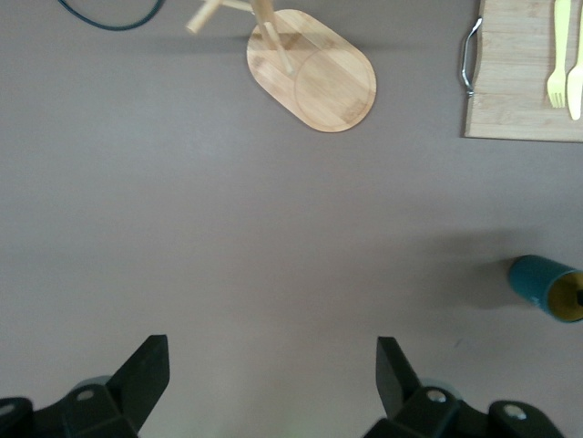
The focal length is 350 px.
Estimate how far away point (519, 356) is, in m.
0.633
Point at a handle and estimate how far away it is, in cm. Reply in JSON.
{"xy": [478, 22], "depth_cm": 53.4}
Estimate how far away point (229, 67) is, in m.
0.565
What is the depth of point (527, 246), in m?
0.601
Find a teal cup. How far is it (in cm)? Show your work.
Pixel: (549, 283)
Edges: (541, 308), (557, 262)
Apparent size = √((557 - 541)² + (308 - 262)²) = 49 px
True size ≈ 7.8 cm
Distance = focal length · true size / apparent size = 350 · 7.8 / 49 = 55.7 cm
